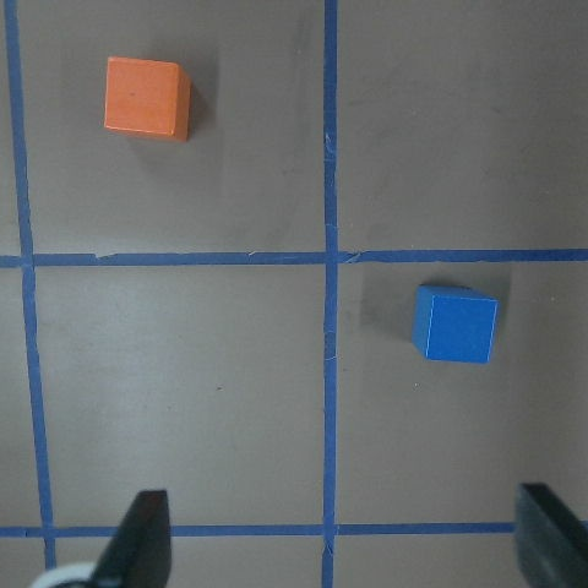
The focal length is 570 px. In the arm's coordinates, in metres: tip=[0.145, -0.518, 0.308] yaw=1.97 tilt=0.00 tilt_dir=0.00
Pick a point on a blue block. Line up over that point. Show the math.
Blue block: at (456, 317)
Going straight down, the gripper lands at: (313, 328)
Gap right in the image: about 0.105 m
Gap up in the image: about 0.013 m
Image right, in the arm's axes = (cos(yaw), sin(yaw)) = (cos(1.97), sin(1.97)) = (-0.389, 0.921)
Image up, in the arm's axes = (-sin(yaw), cos(yaw)) = (-0.921, -0.389)
Move = gap right * image right + gap up * image up = 0.105 * (-0.389, 0.921) + 0.013 * (-0.921, -0.389) = (-0.053, 0.092) m
Target = tip + move = (0.145, -0.518) + (-0.053, 0.092) = (0.092, -0.426) m
Distance to move = sqrt((-0.053)^2 + 0.092^2) = 0.106 m
Lined up to begin with (within 0.02 m)? 0.106 >= 0.02, so no
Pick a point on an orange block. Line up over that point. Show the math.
Orange block: at (148, 92)
Going straight down, the gripper lands at: (313, 328)
Gap right in the image: about -0.112 m
Gap up in the image: about 0.176 m
Image right, in the arm's axes = (cos(yaw), sin(yaw)) = (cos(1.97), sin(1.97)) = (-0.389, 0.921)
Image up, in the arm's axes = (-sin(yaw), cos(yaw)) = (-0.921, -0.389)
Move = gap right * image right + gap up * image up = -0.112 * (-0.389, 0.921) + 0.176 * (-0.921, -0.389) = (-0.119, -0.172) m
Target = tip + move = (0.145, -0.518) + (-0.119, -0.172) = (0.026, -0.690) m
Distance to move = sqrt((-0.119)^2 + (-0.172)^2) = 0.209 m
Lined up to begin with (within 0.02 m)? 0.209 >= 0.02, so no
